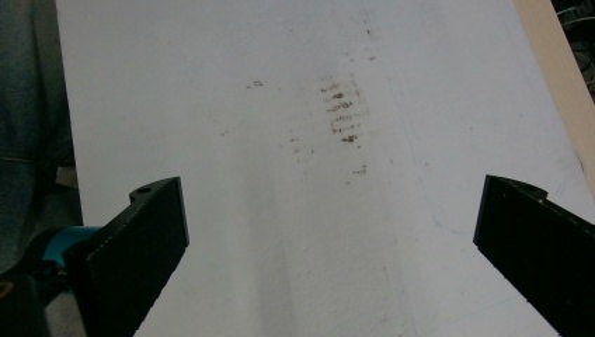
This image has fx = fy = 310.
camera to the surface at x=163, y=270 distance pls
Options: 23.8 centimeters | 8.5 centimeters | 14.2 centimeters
8.5 centimeters
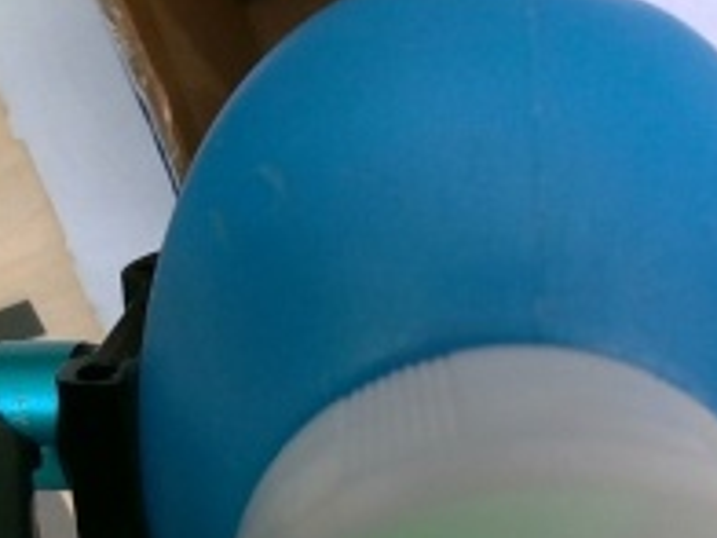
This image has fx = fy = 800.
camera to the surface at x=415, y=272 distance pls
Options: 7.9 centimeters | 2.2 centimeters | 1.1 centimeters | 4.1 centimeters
7.9 centimeters
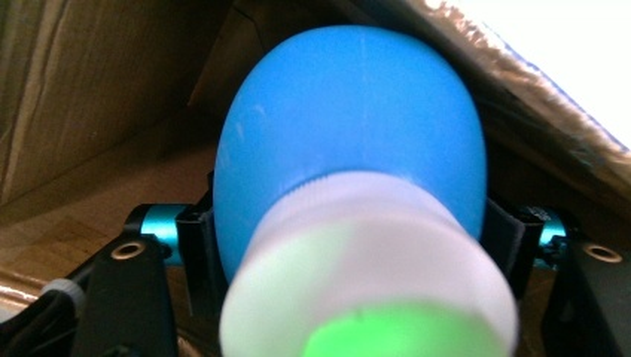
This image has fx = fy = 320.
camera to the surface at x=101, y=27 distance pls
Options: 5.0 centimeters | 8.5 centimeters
8.5 centimeters
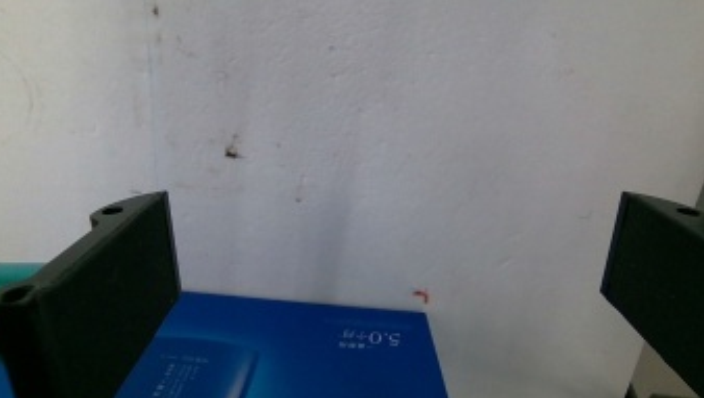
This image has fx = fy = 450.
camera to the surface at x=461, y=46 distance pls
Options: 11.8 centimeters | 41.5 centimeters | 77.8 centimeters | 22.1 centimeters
22.1 centimeters
